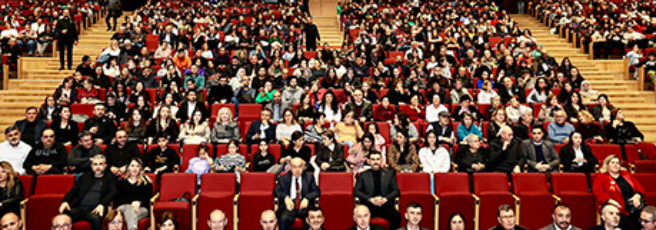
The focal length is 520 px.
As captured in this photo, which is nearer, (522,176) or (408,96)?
(522,176)

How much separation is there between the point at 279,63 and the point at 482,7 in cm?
822

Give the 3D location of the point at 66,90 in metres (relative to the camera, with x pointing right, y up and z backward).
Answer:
(-3.29, 0.29, -6.67)

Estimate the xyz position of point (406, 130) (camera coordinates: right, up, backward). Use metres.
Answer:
(0.85, -0.18, -5.57)

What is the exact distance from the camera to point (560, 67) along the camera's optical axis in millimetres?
7920

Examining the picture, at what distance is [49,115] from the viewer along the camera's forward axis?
233 inches

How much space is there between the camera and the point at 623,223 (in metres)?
3.56

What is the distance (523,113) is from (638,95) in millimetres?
2807

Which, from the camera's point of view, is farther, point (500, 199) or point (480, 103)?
point (480, 103)

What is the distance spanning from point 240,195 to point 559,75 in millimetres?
5397

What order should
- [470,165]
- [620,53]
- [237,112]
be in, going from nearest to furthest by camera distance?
[470,165], [237,112], [620,53]

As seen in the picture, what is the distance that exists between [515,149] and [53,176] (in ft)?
13.6

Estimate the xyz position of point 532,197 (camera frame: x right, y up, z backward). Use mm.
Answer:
(1630, -664, -4087)

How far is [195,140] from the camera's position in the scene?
552cm

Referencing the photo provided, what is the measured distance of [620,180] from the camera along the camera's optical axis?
13.3ft

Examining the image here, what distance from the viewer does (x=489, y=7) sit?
44.6 feet

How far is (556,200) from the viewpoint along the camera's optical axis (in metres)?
4.08

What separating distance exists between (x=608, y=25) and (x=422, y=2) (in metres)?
7.41

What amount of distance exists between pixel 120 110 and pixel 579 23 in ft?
30.4

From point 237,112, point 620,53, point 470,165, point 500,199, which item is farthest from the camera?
point 620,53

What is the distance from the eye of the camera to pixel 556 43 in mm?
11204

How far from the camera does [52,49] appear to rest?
982 centimetres

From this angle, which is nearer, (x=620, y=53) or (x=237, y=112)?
(x=237, y=112)
